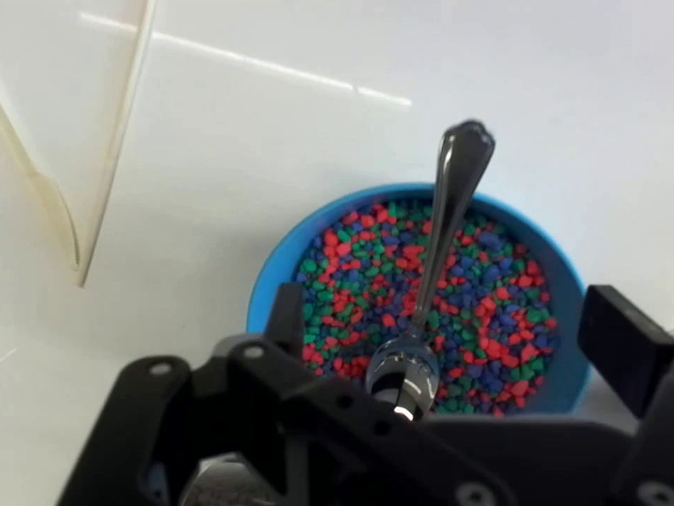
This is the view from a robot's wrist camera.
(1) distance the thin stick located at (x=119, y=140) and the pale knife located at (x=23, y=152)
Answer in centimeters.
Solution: That's roughly 6.7 cm.
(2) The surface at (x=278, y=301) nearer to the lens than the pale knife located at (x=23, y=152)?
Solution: Yes
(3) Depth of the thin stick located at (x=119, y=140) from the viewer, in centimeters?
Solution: 31.5 cm, roughly.
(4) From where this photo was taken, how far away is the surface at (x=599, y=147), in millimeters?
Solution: 276 mm.
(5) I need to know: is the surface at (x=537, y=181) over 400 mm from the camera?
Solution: No
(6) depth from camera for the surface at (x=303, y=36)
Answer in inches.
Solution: 11.0 in or so.
